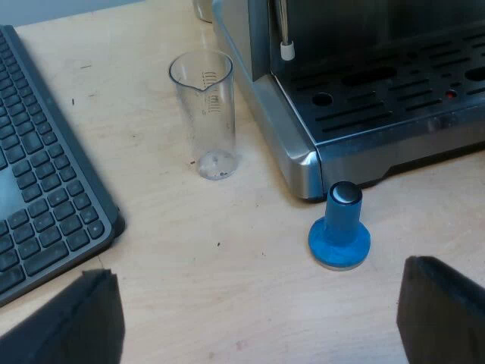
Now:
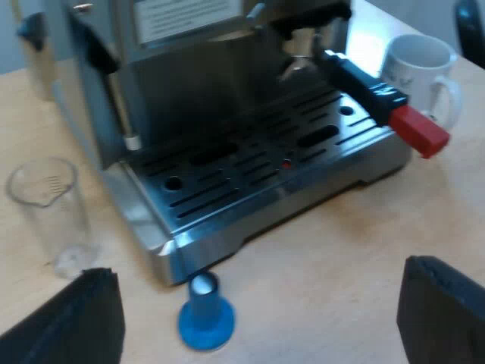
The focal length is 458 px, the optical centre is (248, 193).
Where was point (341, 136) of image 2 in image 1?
out of view
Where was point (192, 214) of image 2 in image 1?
[338, 131]
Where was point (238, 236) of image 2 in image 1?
[384, 162]
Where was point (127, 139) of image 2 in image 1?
[283, 47]
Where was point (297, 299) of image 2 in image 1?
[441, 239]
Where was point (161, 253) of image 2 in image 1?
[301, 162]
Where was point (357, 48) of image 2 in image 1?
out of view
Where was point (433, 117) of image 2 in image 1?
out of view
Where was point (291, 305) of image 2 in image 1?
[433, 244]
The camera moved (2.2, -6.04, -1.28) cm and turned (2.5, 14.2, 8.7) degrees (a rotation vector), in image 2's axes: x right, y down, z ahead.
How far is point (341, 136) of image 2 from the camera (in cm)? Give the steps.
Same point in image 1: out of view, so can't triangulate
Estimated depth: about 50.1 cm
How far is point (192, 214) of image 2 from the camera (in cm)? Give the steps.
Same point in image 1: (338, 131)
Lens distortion: small
With the camera's turn undone = (338, 131) rotated by (-2.5, -14.2, -8.7) degrees = (215, 148)
Parallax in y = 148 - 214 = -66 px
Pixels from centre = 148 - 193 = -45 px
Depth = (focal length * move down - pixels from centre * move ahead) / parallax = (458 * (-6.04) - (-45) * (-1.28)) / (-66) = (-2766.32 - 57.6) / (-66) = -2823.92 / (-66) = 42.8 cm
